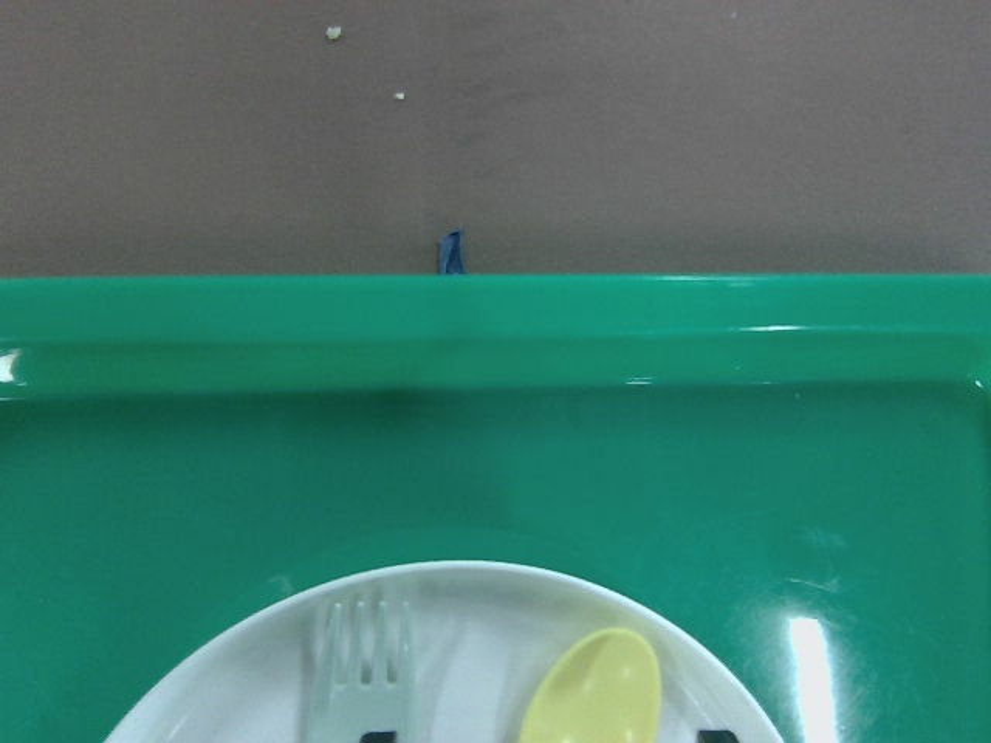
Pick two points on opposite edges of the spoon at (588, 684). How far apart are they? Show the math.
True size: about 2.9 cm
Endpoints: (541, 684), (660, 684)
Size in the image = 660 - 541 = 119 px
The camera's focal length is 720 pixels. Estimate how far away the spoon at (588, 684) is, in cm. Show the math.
Depth = focal length * true size / size in the image = 720 * 2.9 / 119 = 17.5 cm
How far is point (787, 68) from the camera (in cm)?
20.1
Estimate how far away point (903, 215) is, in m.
0.20
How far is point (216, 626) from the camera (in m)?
0.18
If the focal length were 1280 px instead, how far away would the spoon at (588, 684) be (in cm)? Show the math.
Depth = focal length * true size / size in the image = 1280 * 2.9 / 119 = 31.2 cm
